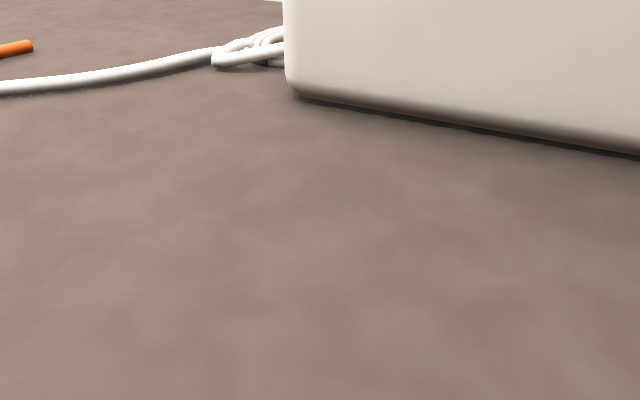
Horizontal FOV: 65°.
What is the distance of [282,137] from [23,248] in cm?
21.4

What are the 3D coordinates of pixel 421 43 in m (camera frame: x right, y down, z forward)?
(0.085, -0.130, 0.420)

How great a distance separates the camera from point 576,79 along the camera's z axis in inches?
15.14

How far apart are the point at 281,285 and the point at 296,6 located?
0.28 meters

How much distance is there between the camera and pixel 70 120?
0.47m

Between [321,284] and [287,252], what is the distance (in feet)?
0.11

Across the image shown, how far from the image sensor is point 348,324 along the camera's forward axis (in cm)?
25.5

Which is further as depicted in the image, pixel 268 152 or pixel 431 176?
pixel 268 152

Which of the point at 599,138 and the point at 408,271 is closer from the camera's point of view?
the point at 408,271

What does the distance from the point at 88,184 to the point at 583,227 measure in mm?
344

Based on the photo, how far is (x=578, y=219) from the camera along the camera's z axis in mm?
334

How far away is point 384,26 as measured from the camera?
1.398 feet

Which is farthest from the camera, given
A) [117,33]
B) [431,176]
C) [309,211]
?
[117,33]

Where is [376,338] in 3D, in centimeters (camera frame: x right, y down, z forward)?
(2.8, 6.8, 24.8)

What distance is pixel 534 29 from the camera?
0.38 metres

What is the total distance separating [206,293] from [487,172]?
0.764ft

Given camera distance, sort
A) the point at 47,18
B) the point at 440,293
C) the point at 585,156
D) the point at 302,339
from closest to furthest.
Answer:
1. the point at 302,339
2. the point at 440,293
3. the point at 585,156
4. the point at 47,18

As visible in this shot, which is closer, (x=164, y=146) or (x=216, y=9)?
(x=164, y=146)

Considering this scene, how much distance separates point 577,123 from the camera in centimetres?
40.0

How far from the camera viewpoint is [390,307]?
0.871 feet

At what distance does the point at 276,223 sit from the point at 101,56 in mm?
434

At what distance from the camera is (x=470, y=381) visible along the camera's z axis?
227mm

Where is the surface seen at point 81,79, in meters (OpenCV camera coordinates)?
(-0.249, -0.126, 0.526)
